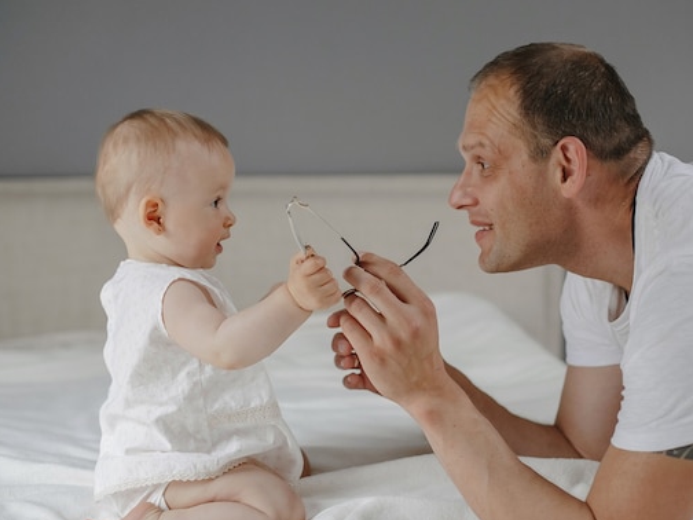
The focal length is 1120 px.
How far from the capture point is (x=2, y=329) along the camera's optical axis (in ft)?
10.6

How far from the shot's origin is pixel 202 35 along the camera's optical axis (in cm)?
330

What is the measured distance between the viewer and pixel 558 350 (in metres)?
3.34

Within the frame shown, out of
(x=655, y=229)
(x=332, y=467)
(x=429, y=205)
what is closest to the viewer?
(x=655, y=229)

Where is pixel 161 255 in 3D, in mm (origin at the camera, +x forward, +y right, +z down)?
(1608, -263, -7)

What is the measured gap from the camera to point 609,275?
167 centimetres

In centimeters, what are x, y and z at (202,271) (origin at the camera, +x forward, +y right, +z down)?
(163, -21, 2)

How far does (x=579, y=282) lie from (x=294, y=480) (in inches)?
22.6

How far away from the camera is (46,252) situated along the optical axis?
322 centimetres

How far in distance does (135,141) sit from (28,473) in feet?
1.96

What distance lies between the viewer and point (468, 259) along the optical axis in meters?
3.24

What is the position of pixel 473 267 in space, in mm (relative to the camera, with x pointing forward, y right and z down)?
(3239, 367, 22)

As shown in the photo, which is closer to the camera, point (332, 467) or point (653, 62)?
point (332, 467)

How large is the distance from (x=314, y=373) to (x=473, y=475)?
3.89 ft

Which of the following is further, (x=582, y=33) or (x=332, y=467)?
(x=582, y=33)

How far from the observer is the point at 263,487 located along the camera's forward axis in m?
1.51

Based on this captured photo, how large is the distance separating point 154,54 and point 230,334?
2043 millimetres

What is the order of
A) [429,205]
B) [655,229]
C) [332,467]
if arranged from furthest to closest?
[429,205] > [332,467] > [655,229]

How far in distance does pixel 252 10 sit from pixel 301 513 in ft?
6.88

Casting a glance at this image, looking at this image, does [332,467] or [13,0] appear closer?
[332,467]

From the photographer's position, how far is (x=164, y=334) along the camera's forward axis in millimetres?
1531

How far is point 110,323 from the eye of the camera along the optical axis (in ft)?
5.29

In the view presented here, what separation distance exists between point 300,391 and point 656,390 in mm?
1157
